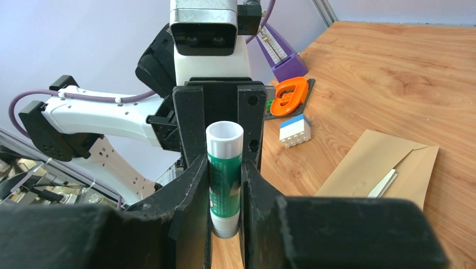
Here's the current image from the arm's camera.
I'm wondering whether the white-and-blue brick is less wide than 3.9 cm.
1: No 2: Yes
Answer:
1
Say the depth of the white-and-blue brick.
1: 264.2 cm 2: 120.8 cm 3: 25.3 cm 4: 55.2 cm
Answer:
4
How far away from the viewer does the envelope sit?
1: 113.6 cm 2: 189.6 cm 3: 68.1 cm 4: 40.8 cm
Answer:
4
